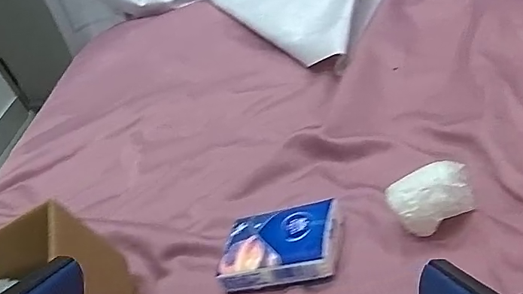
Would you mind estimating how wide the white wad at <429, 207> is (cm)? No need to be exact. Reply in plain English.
For the white wad at <429, 207>, the width is 3 cm.
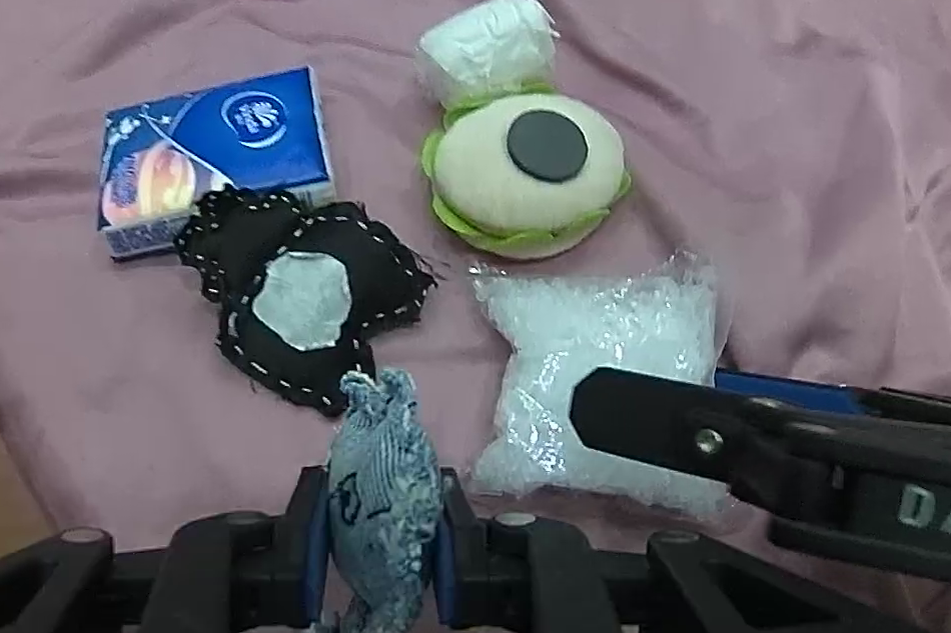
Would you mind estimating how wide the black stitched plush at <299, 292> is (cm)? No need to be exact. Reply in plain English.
For the black stitched plush at <299, 292>, the width is 6 cm.
